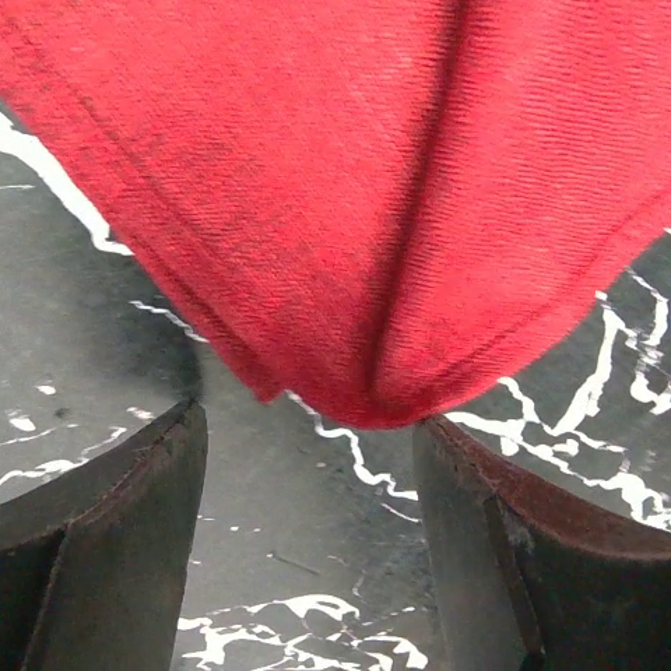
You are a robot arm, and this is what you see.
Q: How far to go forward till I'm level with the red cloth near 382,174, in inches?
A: 1.0 inches.
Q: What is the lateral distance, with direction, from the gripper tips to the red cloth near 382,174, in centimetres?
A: Right: 1.6 centimetres.
